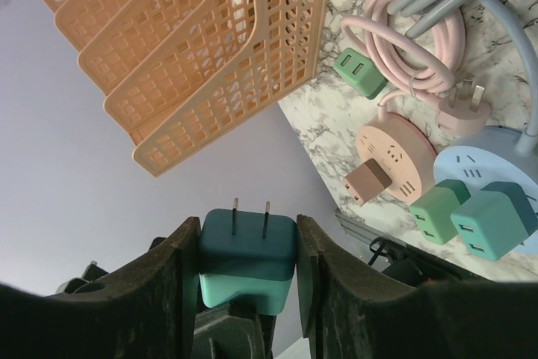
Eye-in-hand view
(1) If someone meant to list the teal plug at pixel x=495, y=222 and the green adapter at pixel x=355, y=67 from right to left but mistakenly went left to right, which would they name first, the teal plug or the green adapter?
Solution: The green adapter
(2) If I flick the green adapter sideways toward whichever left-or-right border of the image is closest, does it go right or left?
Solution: Right
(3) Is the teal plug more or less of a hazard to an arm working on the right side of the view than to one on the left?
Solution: More
